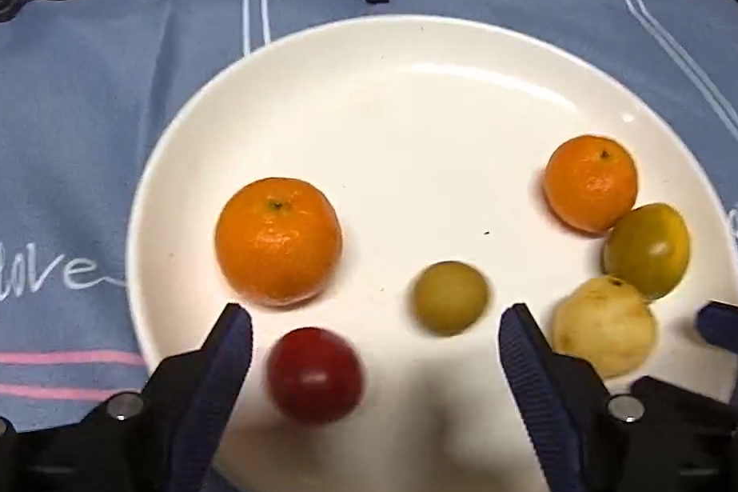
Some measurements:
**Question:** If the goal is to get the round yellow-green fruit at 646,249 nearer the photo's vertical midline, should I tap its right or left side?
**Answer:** right

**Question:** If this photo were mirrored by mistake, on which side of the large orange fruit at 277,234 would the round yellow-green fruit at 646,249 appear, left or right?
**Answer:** left

